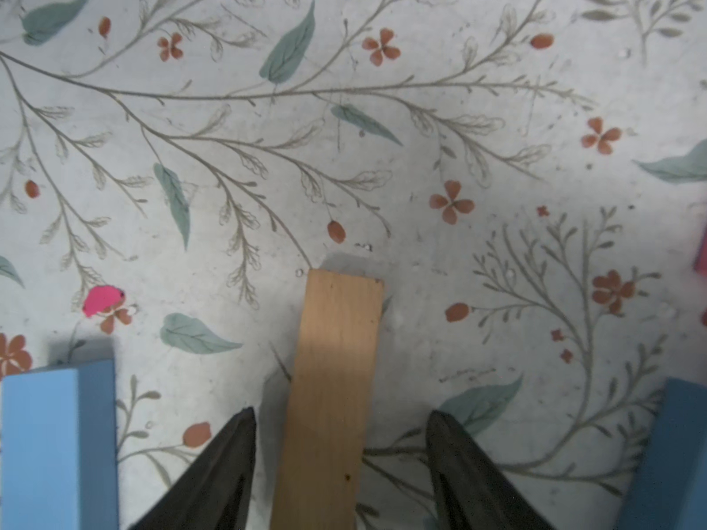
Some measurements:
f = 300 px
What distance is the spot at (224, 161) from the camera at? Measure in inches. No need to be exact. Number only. 4
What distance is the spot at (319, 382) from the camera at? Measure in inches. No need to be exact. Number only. 3
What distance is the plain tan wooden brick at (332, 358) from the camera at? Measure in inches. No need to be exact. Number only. 3
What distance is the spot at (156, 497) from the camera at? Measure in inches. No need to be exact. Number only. 4
